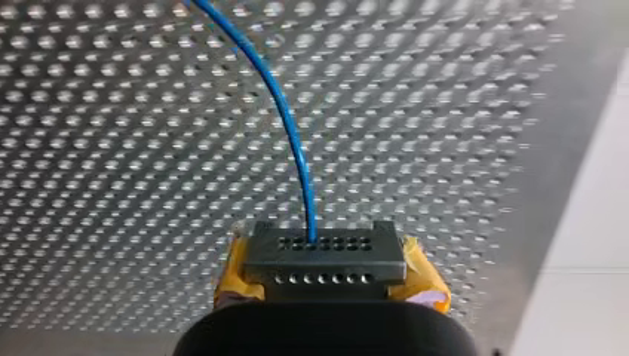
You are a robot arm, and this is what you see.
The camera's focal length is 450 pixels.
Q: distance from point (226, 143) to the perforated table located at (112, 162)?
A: 10.1 centimetres
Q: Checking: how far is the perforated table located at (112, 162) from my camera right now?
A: 37.0 centimetres
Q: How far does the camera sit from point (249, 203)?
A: 38.3 centimetres
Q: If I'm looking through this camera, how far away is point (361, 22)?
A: 29.2 centimetres
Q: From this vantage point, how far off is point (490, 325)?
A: 45.4 centimetres
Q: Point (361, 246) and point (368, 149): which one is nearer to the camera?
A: Point (361, 246)
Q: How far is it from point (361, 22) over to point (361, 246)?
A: 21.3 centimetres
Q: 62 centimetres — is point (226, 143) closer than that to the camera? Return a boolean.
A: True
